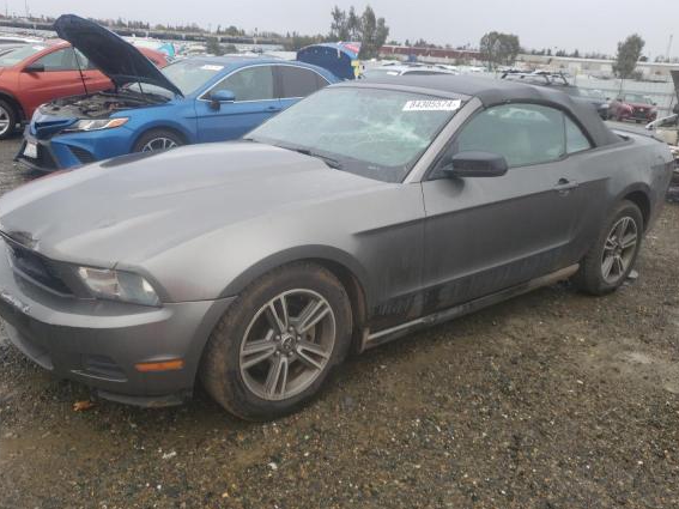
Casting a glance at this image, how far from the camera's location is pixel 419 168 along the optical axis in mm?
2912

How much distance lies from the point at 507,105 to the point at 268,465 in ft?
7.88

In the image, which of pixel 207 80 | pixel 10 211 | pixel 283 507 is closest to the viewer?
pixel 283 507

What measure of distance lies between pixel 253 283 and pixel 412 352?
1.32 meters

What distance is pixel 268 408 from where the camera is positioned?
2.54m

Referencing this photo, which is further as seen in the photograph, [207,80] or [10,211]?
[207,80]

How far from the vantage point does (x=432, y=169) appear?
294 cm

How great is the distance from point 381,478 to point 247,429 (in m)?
0.64

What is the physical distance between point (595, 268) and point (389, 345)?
1.72m

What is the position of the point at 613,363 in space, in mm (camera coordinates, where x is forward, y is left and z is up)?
(3339, -1602, -636)

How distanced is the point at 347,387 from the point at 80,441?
124cm

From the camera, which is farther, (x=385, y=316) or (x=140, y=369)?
(x=385, y=316)

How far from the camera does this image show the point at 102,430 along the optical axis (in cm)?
248

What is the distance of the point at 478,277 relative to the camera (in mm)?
3204

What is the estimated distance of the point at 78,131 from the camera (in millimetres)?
5947

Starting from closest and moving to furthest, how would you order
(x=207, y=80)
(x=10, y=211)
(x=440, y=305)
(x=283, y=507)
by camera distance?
1. (x=283, y=507)
2. (x=10, y=211)
3. (x=440, y=305)
4. (x=207, y=80)

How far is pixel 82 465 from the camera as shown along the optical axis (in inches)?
89.3

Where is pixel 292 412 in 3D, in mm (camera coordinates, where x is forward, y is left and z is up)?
(2643, 216, -730)

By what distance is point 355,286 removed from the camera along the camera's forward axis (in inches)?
107

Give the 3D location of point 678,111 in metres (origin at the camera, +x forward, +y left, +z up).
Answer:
(8.74, -5.21, 2.19)

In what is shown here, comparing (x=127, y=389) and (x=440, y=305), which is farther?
(x=440, y=305)

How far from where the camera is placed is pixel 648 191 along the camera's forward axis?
4.23 m

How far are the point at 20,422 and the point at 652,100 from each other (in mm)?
27798
